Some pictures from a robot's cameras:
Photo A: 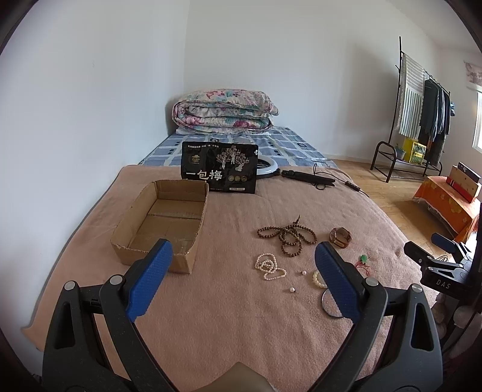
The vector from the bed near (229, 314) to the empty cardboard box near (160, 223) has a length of 27.6 cm.
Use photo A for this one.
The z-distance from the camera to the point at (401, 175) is 171.2 cm.
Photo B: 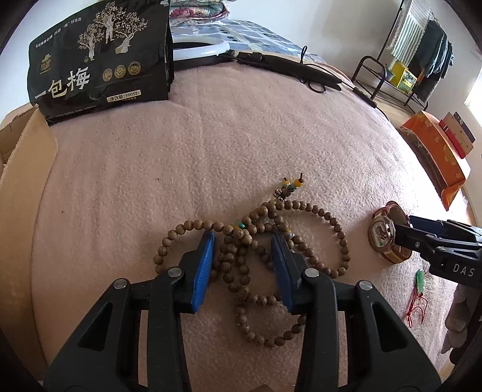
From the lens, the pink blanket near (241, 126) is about 18.4 cm away.
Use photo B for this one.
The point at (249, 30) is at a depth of 67.1 cm.
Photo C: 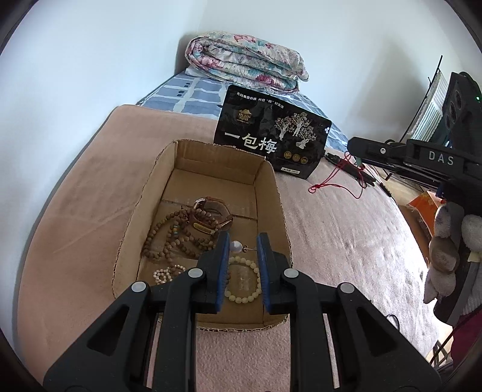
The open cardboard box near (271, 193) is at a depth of 27.5 cm.
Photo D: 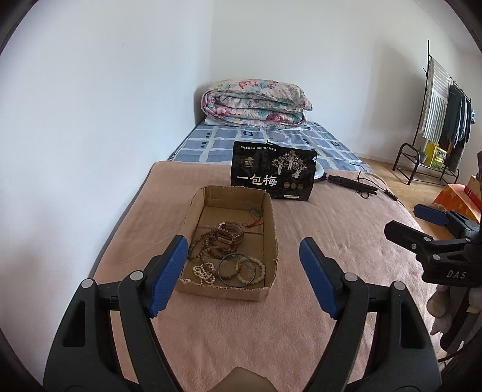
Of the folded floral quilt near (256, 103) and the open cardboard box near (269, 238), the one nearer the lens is the open cardboard box.
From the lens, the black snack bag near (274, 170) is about 50.8 cm away.
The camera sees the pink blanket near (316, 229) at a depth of 43.3 cm.
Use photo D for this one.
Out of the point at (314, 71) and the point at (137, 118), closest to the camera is the point at (137, 118).
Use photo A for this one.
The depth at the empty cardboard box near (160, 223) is 42.3 cm.
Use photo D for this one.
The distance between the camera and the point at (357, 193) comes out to 59.1 cm.
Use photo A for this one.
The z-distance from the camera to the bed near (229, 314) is 25.3 cm.
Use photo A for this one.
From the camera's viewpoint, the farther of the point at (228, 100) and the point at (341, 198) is the point at (228, 100).
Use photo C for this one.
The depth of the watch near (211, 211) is 26.6 cm.
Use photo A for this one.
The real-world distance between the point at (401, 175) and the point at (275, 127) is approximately 176.4 cm.
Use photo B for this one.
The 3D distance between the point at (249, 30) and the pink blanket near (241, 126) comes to 88.2 cm.
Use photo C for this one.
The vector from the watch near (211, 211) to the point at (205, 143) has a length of 11.3 cm.
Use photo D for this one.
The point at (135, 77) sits 40.0 cm from the camera.
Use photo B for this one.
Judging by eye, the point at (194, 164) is 14.9 cm from the camera.
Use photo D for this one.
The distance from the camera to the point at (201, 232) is 40.3 cm.
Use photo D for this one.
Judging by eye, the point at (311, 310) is 26.1 cm from the camera.
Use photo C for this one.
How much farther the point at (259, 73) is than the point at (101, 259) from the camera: 76.4 cm.
